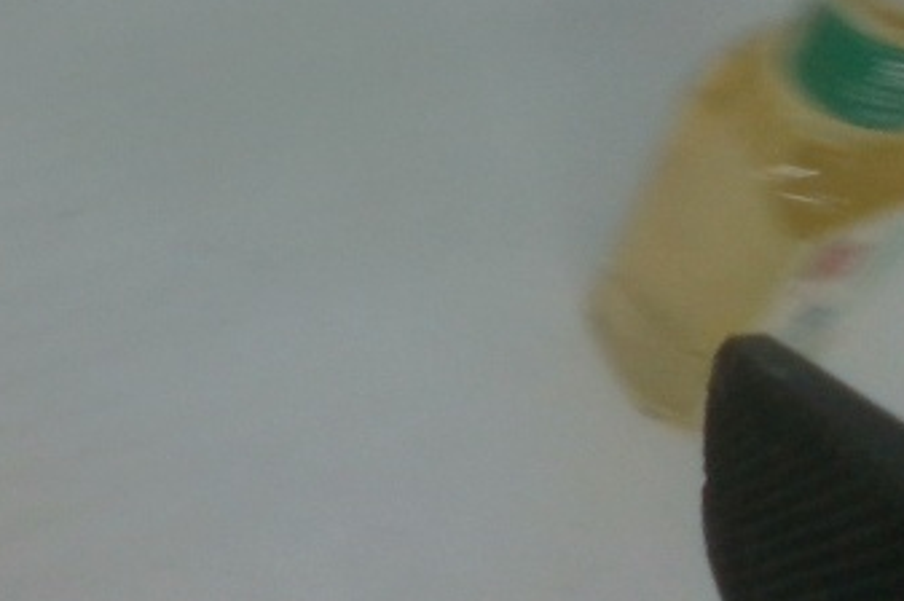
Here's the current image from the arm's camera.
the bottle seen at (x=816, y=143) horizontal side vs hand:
right
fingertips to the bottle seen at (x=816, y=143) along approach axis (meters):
0.168
